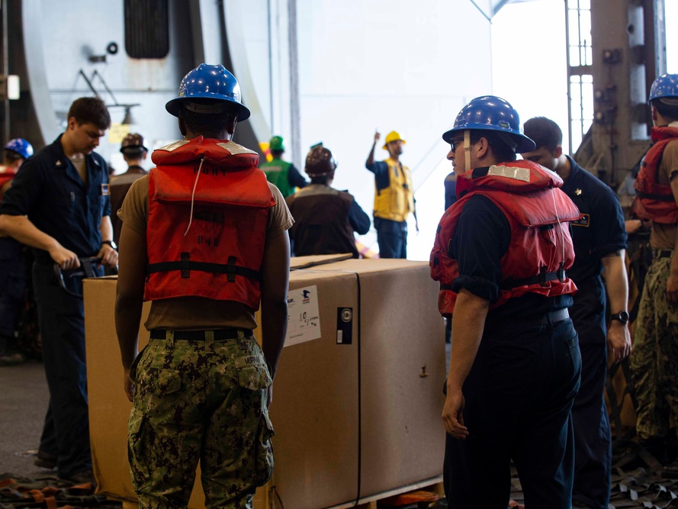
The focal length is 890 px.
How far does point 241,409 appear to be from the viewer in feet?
8.89

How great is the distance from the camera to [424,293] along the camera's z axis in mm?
4051

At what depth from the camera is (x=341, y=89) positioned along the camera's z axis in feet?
49.7

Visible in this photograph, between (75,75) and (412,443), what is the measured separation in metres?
12.9

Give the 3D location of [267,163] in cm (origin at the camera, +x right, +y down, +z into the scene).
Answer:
(-79, -100, 978)

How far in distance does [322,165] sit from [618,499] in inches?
108

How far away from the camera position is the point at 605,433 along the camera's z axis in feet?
13.2

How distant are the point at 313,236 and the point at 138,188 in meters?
3.15

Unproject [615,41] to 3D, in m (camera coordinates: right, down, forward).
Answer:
(1.92, -1.48, 6.24)

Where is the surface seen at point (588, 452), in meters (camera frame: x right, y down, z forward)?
(1.10, 0.87, 3.96)

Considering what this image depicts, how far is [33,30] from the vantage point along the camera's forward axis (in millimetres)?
14341

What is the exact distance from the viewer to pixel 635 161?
6.23 meters

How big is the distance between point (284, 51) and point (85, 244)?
11.7 meters

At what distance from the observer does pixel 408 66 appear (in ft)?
48.2

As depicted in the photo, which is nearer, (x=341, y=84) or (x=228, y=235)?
(x=228, y=235)

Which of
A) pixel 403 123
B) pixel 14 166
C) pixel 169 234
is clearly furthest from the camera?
pixel 403 123

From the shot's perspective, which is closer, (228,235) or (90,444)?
(228,235)

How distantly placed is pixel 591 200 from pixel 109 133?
42.2ft

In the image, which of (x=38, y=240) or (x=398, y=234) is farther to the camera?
(x=398, y=234)

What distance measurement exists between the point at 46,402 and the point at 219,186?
14.4 ft

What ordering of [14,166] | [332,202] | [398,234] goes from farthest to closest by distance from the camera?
[398,234]
[14,166]
[332,202]

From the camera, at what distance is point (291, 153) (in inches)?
603

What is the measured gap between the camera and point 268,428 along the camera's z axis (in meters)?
2.79
